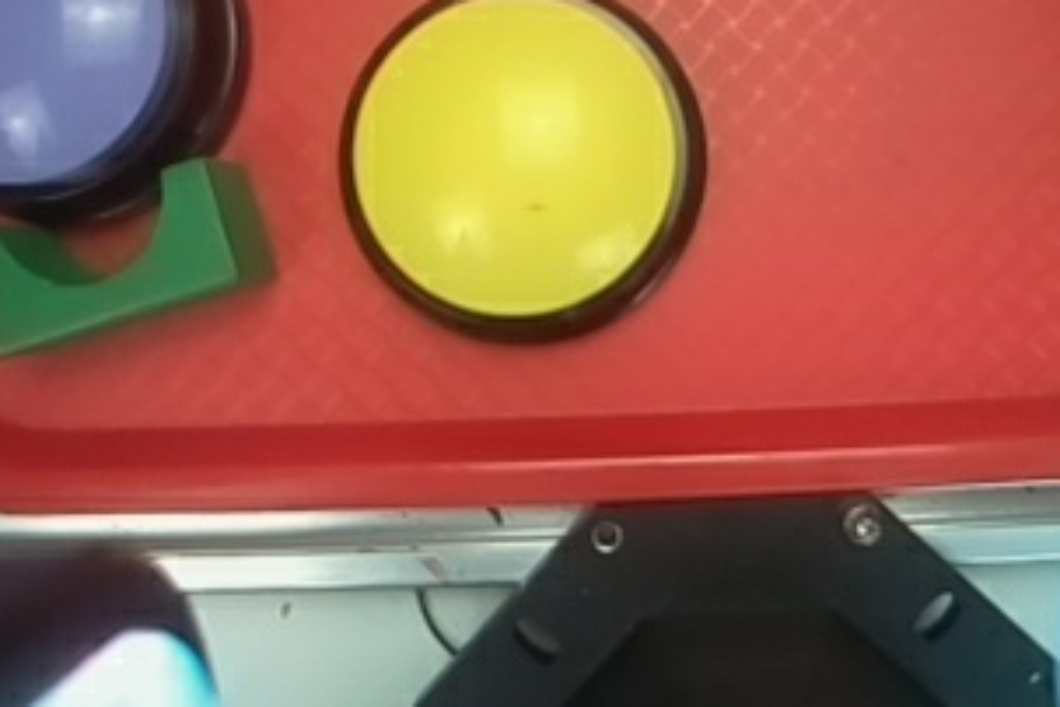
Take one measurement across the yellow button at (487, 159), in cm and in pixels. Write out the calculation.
Actual size ≈ 7.7 cm
Endpoints: (344, 159), (697, 159)
Apparent size = 697 − 344 = 353 px
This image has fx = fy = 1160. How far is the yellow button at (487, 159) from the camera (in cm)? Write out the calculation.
Distance from the camera = focal length × actual size / apparent size = 1160 × 7.7 / 353 = 25.3 cm
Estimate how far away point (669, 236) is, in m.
0.26
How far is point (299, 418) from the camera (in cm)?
27.9
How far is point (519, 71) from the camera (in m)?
0.25
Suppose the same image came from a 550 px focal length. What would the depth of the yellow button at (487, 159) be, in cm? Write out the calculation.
Distance from the camera = focal length × actual size / apparent size = 550 × 7.7 / 353 = 12.0 cm
